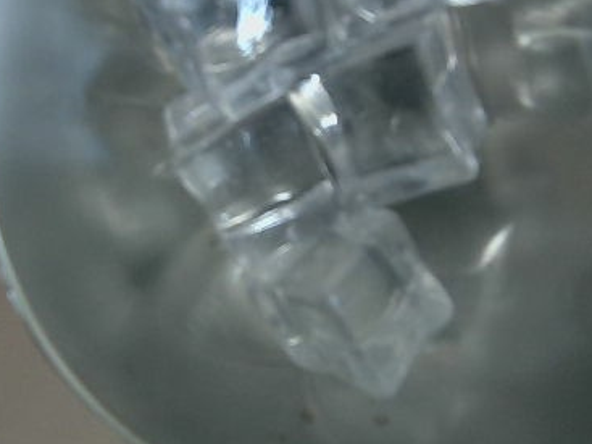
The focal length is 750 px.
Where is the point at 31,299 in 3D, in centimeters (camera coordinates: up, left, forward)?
(-1.5, 5.3, 14.6)

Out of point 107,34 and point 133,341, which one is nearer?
point 133,341

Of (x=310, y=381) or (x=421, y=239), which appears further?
(x=421, y=239)

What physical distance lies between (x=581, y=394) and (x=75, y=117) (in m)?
0.13

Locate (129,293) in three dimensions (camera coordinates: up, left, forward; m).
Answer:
(-0.015, 0.035, 0.157)

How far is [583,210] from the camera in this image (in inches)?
7.12

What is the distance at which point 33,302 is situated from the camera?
0.479 feet

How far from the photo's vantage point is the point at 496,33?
7.56 inches

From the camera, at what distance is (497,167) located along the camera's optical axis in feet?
0.62

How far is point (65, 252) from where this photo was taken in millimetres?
156

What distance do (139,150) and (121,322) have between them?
45 mm

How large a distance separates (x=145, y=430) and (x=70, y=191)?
0.06 metres

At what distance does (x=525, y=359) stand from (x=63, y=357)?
95 mm

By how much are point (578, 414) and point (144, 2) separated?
132 mm

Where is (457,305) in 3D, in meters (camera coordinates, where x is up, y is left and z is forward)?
(-0.019, -0.037, 0.171)

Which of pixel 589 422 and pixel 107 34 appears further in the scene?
pixel 107 34

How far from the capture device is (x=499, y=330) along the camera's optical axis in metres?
0.17

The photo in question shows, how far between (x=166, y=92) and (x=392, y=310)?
76 millimetres

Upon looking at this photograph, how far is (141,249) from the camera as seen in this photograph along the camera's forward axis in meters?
0.17

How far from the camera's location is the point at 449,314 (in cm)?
16.6

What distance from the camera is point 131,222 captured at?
169mm

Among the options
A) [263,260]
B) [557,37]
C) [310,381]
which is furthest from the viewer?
[557,37]

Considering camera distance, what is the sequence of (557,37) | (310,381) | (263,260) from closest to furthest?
1. (310,381)
2. (263,260)
3. (557,37)
